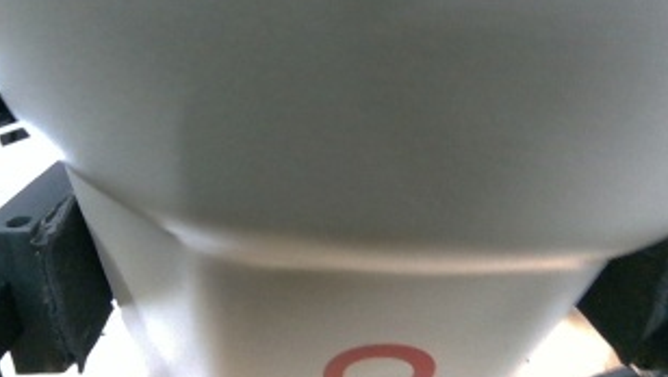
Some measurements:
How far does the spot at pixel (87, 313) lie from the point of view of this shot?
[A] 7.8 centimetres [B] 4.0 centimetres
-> [A] 7.8 centimetres
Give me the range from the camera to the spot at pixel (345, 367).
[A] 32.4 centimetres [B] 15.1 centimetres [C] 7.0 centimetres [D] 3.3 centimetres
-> [C] 7.0 centimetres
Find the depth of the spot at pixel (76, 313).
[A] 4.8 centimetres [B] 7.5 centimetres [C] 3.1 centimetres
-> [B] 7.5 centimetres
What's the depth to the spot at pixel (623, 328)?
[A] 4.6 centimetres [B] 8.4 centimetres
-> [B] 8.4 centimetres
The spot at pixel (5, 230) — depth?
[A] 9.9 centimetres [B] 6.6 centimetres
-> [B] 6.6 centimetres
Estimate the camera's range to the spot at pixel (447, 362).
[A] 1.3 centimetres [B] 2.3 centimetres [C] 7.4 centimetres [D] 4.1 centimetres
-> [C] 7.4 centimetres
